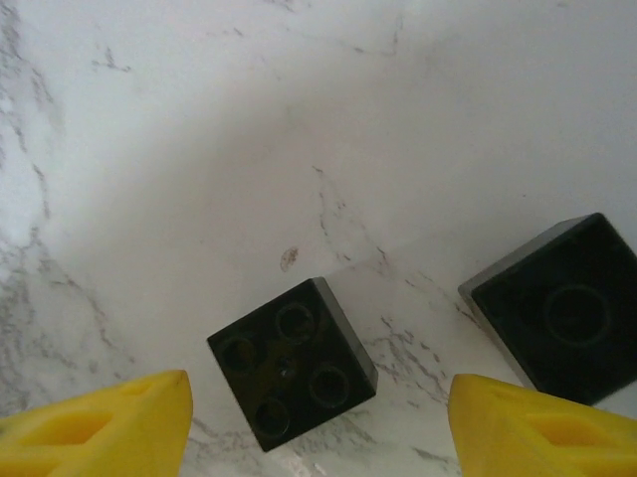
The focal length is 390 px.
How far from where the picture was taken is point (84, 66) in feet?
0.439

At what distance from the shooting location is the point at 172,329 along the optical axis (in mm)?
122

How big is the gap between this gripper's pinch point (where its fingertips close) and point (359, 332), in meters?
0.024

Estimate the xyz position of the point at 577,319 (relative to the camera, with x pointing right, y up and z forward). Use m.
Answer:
(0.054, -0.016, 0.081)

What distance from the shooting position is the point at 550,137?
0.345 ft

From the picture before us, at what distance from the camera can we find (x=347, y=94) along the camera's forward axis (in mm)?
116

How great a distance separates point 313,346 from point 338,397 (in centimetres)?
1.3

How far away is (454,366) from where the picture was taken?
0.106 m

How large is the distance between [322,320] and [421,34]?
0.087m

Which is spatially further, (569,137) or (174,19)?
(174,19)

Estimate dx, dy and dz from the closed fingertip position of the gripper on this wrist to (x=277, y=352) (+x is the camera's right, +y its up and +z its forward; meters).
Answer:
(-0.011, 0.009, 0.001)

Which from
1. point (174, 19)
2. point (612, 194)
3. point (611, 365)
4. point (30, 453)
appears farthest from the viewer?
point (174, 19)

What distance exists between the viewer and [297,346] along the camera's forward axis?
0.093 metres

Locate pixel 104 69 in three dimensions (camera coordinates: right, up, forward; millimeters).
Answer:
(-73, 59, 132)

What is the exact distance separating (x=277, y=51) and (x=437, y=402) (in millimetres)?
114

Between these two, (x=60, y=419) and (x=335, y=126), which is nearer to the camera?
(x=60, y=419)

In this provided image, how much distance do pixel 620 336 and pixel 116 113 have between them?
152 mm

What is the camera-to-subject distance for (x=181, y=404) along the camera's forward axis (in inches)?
3.45

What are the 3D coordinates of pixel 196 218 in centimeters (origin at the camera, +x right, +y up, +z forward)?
(-3.8, 0.7, 12.3)

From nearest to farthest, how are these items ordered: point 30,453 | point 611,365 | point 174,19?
point 30,453 < point 611,365 < point 174,19

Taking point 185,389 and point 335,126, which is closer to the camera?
point 185,389

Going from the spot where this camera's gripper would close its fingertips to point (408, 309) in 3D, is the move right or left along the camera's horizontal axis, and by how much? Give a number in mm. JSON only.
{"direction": "right", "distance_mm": 25}

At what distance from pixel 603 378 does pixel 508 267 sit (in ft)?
0.092

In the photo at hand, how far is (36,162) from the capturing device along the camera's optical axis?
5.30 inches

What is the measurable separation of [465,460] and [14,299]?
147 millimetres

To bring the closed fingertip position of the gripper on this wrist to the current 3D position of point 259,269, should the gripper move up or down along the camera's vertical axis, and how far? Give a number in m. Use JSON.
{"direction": "up", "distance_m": 0.028}

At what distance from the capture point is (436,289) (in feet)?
0.355
